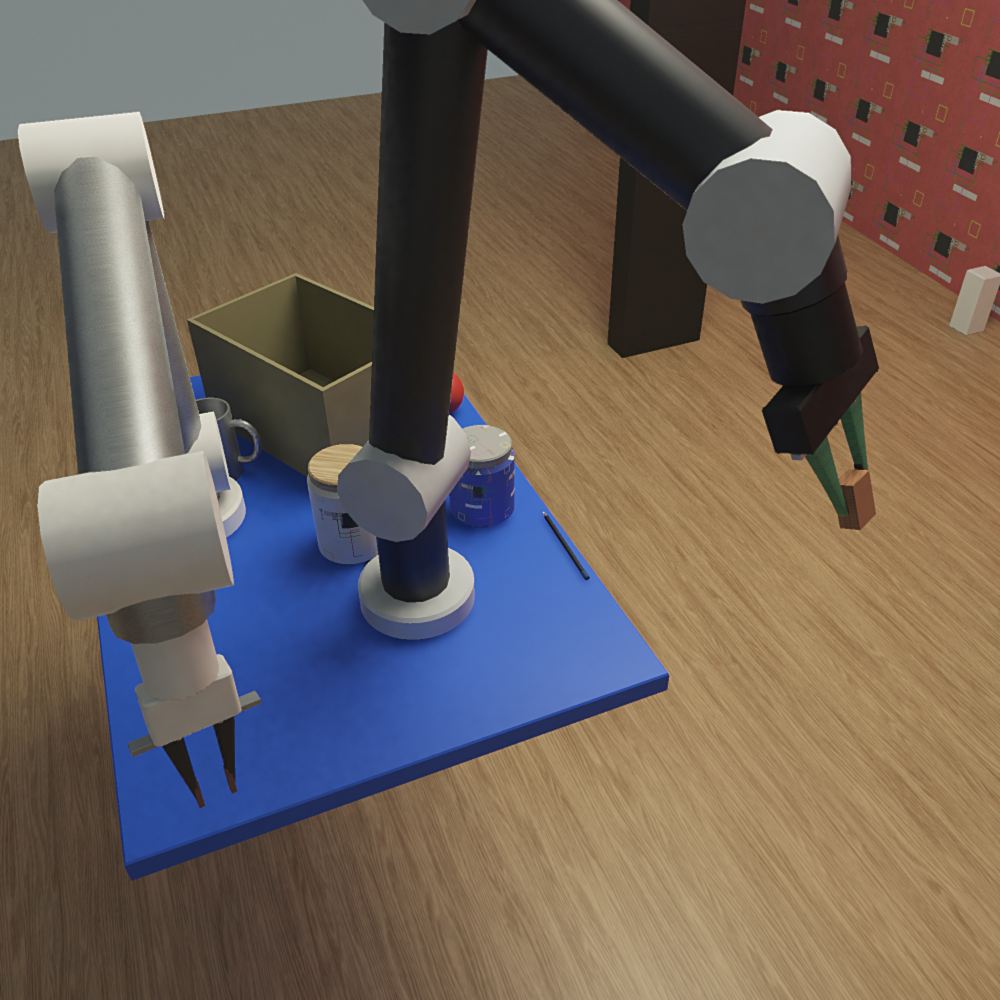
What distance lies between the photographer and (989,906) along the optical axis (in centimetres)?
156.8

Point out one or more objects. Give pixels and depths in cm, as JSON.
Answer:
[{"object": "pencil", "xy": [567, 548], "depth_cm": 118.9}]

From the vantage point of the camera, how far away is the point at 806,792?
174.4 centimetres

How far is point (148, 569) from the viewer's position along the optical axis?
2.104ft

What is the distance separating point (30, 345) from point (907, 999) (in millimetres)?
3052

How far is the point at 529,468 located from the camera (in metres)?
2.546

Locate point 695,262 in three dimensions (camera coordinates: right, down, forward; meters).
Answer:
(0.144, -0.174, 0.684)

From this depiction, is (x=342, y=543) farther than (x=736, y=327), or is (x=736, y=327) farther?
(x=736, y=327)

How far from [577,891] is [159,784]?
0.905 meters

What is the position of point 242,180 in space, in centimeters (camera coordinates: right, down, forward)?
(-119.2, -147.9, 431.3)

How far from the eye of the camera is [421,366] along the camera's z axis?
0.873 meters

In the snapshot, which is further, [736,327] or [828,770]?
[736,327]

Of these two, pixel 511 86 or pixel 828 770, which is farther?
pixel 511 86

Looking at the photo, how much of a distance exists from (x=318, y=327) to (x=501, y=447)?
461mm

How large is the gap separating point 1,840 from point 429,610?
3.740ft

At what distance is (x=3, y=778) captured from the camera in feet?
5.870

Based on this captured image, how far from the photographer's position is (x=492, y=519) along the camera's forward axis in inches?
48.08

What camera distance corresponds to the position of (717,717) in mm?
1882
